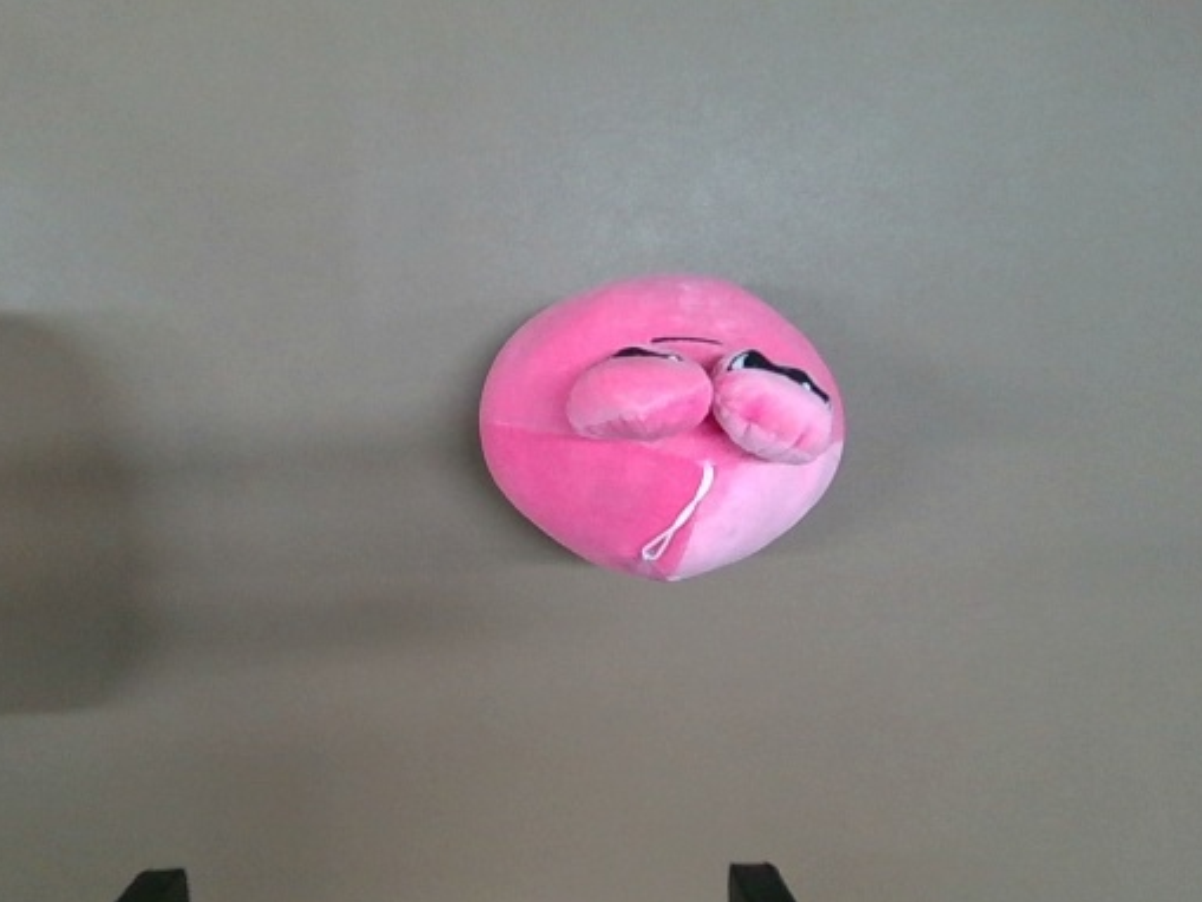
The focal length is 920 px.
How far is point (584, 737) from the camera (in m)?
0.600
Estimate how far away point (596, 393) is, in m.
0.367
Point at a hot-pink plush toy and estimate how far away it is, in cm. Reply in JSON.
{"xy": [660, 416], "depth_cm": 36.0}
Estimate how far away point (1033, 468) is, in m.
0.548
